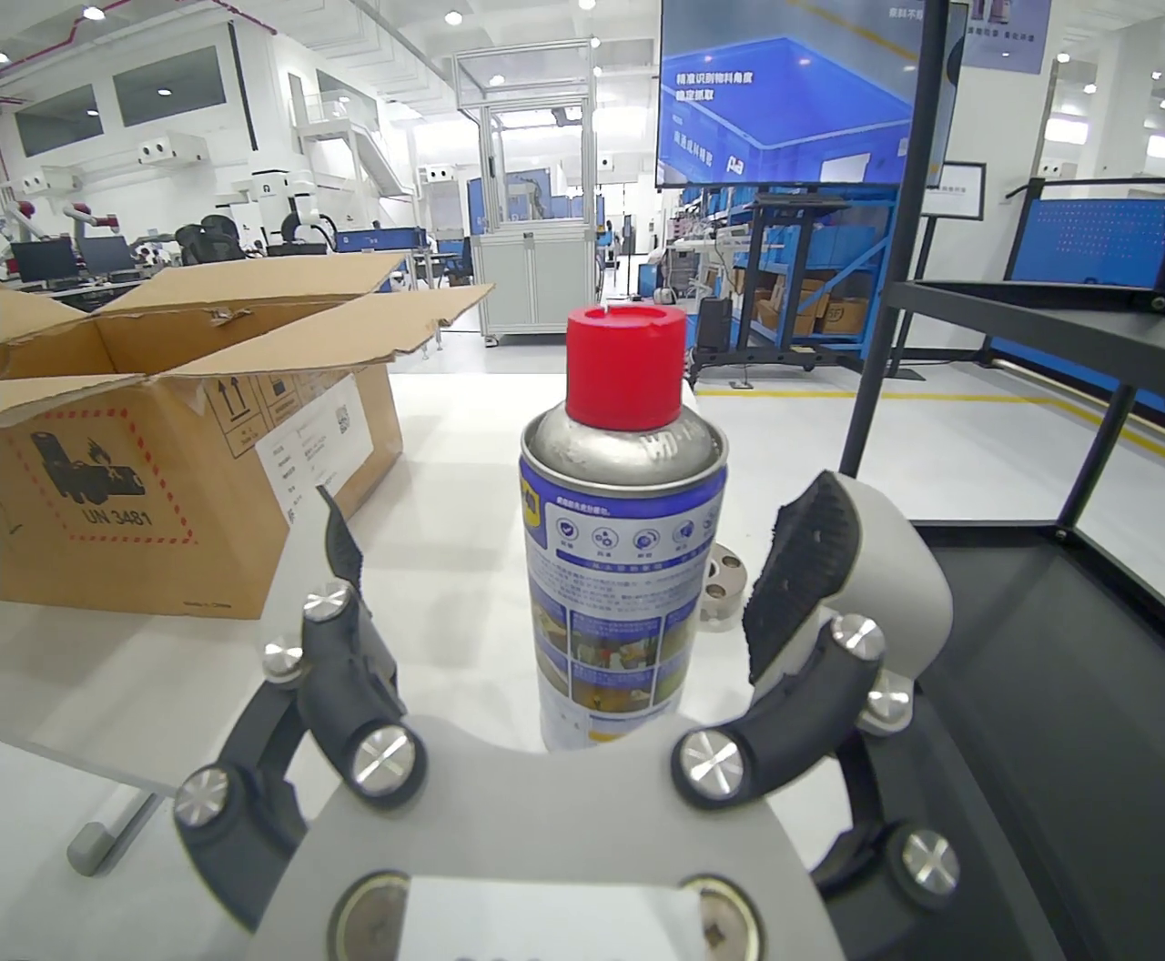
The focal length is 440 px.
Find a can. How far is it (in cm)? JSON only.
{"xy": [623, 535], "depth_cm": 11.5}
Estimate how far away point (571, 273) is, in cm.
346.5
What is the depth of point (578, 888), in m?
0.047
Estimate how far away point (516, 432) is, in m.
0.499
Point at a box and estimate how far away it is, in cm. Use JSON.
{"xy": [183, 456], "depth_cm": 21.5}
